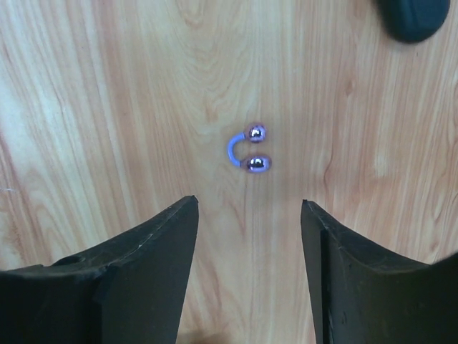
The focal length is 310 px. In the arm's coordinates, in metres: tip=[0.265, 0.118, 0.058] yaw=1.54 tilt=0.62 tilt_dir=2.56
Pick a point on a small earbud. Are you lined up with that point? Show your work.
Small earbud: pixel (255, 164)
Going straight down, the gripper lands at: (224, 173)
Gap right in the picture: about 0.020 m
Gap up in the picture: about 0.005 m
Picture right, in the arm's axes = (cos(yaw), sin(yaw)) = (cos(1.54), sin(1.54)) = (0.031, 1.000)
Picture up, in the arm's axes = (-sin(yaw), cos(yaw)) = (-1.000, 0.031)
Move = gap right * picture right + gap up * picture up = 0.020 * (0.031, 1.000) + 0.005 * (-1.000, 0.031) = (-0.004, 0.020) m
Target = tip + move = (0.265, 0.118) + (-0.004, 0.020) = (0.261, 0.138) m
Length of the move = sqrt((-0.004)^2 + 0.020^2) = 0.02040 m
Lined up (within 0.02 m)? 0.02040 >= 0.02, so no
